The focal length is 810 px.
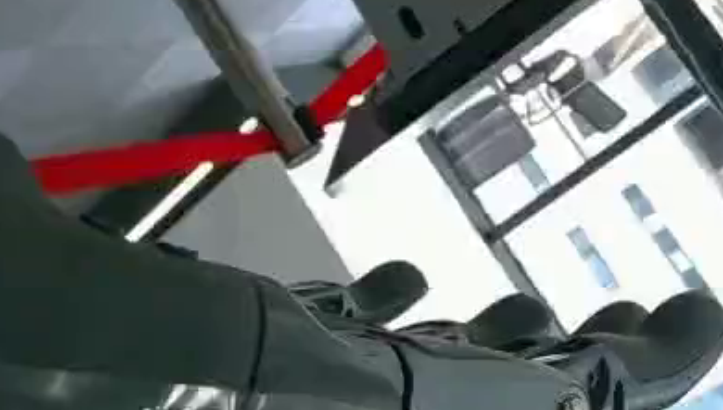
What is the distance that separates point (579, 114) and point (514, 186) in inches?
18.45

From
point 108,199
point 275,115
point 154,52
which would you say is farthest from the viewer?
point 108,199

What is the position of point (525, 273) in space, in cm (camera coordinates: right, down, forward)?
(76.9, 32.1, 374.3)

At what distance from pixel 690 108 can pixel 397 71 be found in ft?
8.312

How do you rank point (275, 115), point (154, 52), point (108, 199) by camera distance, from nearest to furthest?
point (275, 115) < point (154, 52) < point (108, 199)

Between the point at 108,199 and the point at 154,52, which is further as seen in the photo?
the point at 108,199

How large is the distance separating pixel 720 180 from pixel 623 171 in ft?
1.380

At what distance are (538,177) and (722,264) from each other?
0.889 meters

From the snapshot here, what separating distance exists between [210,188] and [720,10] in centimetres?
216.8

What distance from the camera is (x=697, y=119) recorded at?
10.475 feet

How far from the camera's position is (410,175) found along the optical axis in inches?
140.41

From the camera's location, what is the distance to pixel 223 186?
3244 mm

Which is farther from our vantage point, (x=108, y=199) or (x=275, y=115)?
(x=108, y=199)

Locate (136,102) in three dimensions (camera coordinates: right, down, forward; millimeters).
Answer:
(-760, -360, 2928)

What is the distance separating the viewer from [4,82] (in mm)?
2383

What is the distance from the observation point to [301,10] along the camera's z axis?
2.963 meters

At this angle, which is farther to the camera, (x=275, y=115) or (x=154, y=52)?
(x=154, y=52)

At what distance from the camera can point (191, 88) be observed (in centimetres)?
306.9

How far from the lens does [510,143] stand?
11.871 feet

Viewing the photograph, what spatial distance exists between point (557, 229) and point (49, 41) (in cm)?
224.9

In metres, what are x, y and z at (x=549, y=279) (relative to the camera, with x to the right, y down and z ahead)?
(0.876, 0.346, 3.705)

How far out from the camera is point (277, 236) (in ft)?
10.238

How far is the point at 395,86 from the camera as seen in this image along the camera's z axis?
1.012 meters
